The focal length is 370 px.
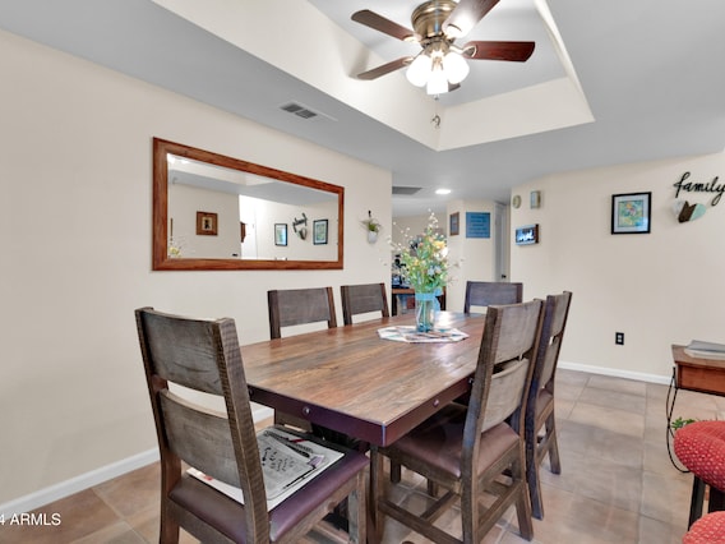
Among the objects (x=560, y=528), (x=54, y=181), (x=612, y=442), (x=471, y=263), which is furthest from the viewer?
(x=471, y=263)

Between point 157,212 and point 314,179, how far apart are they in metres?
1.34

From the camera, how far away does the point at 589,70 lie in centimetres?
200

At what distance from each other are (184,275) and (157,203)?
0.45m

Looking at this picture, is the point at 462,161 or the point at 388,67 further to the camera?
the point at 462,161

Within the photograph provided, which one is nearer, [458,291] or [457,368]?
[457,368]

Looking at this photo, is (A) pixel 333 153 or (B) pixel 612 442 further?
(A) pixel 333 153

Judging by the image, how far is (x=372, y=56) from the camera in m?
2.50

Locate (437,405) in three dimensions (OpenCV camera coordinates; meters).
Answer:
(0.22, 0.38, 1.05)

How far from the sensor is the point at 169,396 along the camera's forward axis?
1028 mm

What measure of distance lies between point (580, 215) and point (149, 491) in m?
4.30

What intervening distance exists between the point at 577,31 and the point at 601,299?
295 centimetres

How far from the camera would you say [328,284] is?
3418 millimetres

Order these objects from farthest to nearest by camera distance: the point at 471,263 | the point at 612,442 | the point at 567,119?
the point at 471,263 → the point at 567,119 → the point at 612,442

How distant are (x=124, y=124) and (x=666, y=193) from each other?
441 cm

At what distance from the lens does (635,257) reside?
3.57 m

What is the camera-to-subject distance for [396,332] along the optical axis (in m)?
1.92

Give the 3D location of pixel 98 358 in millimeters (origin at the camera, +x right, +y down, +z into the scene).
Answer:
(-1387, 455, 2019)

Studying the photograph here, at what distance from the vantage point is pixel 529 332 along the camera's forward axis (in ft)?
4.28

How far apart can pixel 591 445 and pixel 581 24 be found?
234 centimetres

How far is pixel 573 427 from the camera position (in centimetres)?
251

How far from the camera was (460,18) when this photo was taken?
157 cm

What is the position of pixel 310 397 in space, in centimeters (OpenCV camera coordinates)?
(-14, 34, 101)
